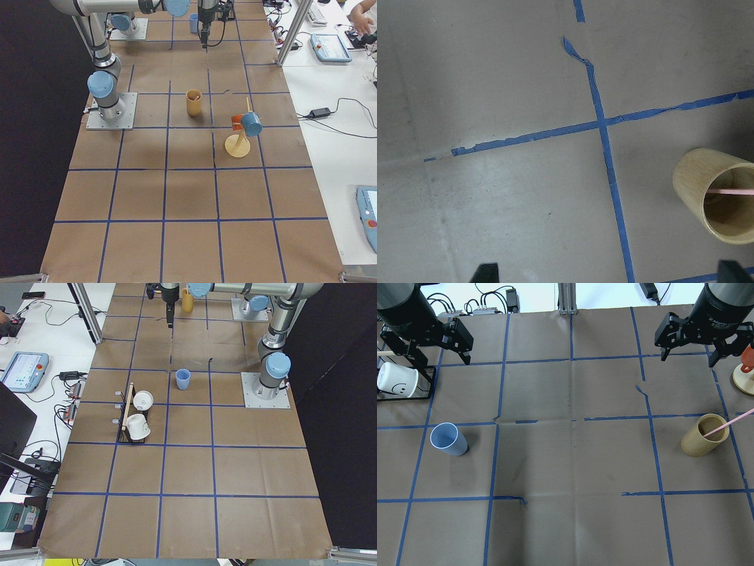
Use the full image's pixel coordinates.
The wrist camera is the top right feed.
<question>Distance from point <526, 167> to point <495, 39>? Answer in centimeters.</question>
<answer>17.5</answer>
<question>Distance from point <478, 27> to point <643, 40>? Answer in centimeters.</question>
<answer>21.7</answer>
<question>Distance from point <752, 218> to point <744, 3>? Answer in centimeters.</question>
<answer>27.0</answer>
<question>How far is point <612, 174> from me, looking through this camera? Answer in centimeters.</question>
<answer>48.0</answer>
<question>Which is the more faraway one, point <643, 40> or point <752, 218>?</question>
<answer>point <643, 40></answer>
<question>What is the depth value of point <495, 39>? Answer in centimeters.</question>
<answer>47.3</answer>
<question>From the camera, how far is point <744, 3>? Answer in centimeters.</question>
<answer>44.1</answer>
